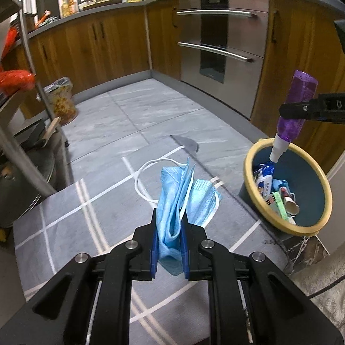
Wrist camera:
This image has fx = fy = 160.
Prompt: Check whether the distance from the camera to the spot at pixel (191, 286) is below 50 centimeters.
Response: Yes

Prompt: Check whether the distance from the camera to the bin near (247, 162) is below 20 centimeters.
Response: No

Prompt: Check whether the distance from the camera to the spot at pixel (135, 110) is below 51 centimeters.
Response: No

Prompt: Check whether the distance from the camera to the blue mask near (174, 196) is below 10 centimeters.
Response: No

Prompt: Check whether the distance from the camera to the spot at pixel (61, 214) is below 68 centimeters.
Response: Yes

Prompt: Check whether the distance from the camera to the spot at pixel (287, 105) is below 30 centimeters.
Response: Yes

